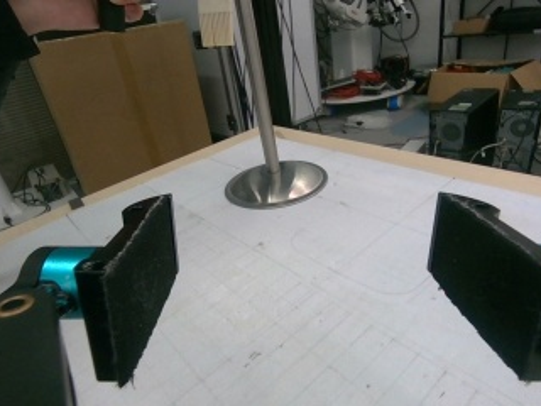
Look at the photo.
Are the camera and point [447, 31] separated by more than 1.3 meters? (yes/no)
yes
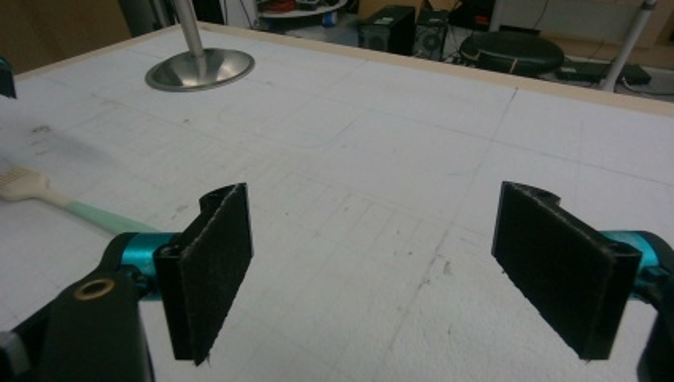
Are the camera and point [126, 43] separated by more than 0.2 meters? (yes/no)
yes
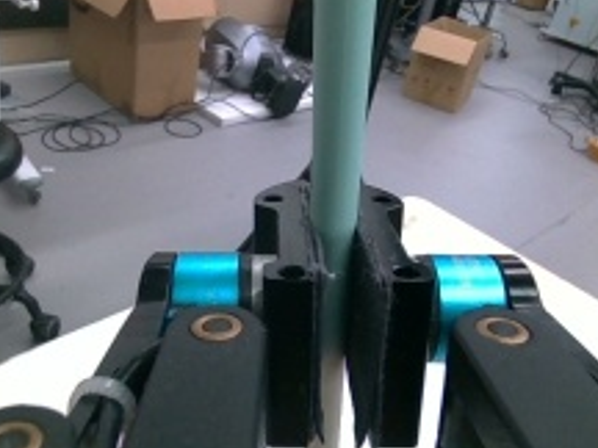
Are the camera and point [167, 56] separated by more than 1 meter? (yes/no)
yes
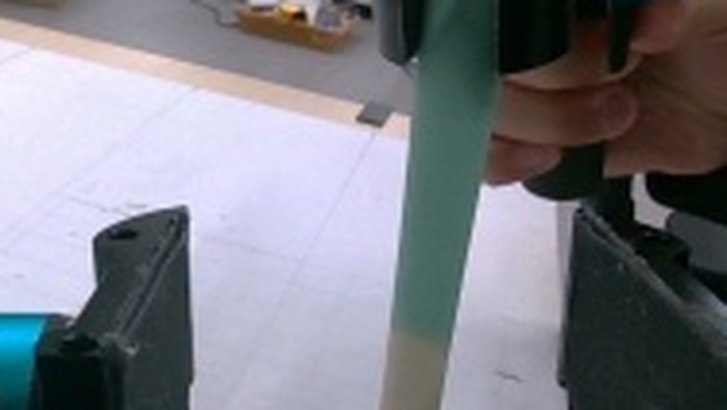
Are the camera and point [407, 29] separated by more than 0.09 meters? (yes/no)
yes
